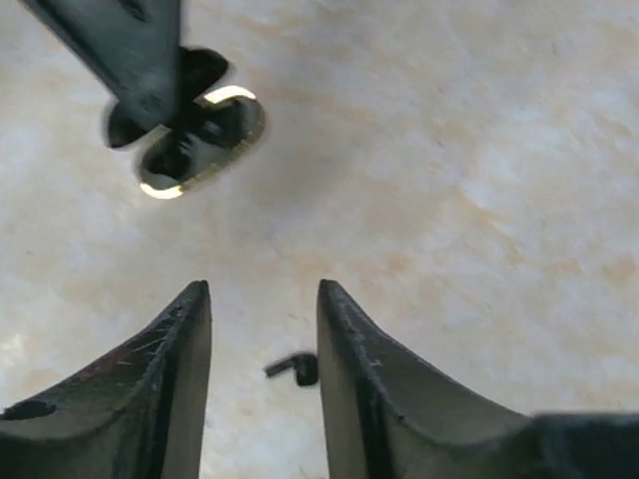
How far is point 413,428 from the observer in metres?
0.064

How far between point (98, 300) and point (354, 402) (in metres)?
0.283

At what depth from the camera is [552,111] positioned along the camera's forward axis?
0.335m

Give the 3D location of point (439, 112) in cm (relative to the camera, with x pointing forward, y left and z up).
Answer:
(34.0, -6.7, 7.2)

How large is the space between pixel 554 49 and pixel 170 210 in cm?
23.8

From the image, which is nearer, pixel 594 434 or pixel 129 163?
pixel 594 434

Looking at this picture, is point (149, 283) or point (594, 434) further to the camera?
point (149, 283)

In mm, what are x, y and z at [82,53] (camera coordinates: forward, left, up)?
(181, 75, 59)

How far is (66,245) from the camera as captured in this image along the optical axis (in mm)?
347

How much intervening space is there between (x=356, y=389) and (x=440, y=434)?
0.025m

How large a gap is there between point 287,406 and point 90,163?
0.185m

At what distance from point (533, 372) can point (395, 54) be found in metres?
0.190

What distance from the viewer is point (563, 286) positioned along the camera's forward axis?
320 mm

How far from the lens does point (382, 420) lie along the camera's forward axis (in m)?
0.071

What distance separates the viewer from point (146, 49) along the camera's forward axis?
0.186 m

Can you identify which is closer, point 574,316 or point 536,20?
point 574,316

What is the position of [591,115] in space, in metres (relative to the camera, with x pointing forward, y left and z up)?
(0.333, -0.148, 0.068)

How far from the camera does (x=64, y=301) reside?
341 millimetres

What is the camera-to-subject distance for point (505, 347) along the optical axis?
1.040ft

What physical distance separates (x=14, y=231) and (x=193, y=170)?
19.3 cm

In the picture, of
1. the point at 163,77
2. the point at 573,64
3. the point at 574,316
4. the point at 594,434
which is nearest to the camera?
the point at 594,434

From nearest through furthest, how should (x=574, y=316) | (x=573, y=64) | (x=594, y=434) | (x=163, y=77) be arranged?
(x=594, y=434)
(x=163, y=77)
(x=574, y=316)
(x=573, y=64)

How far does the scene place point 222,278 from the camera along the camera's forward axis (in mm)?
336
